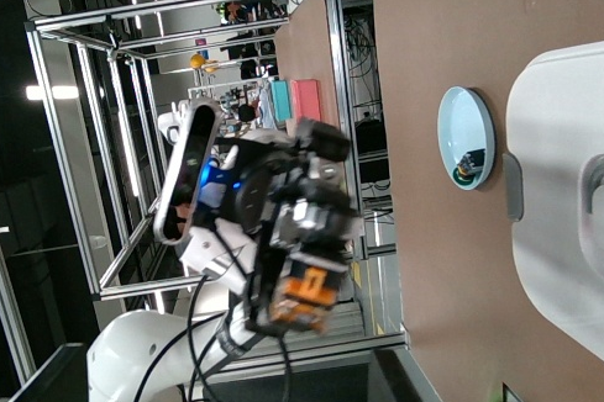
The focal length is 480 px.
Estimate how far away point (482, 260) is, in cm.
87.1
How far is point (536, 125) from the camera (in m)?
0.396
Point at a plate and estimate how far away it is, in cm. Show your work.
Location: (465, 126)
Endpoints: (466, 89), (466, 189)
Span in the image = 189 - 89 = 100 px
True span ≈ 17.7 cm
Depth = focal length × true span / span in the image = 480 × 17.7 / 100 = 85.0 cm
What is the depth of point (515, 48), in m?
0.671
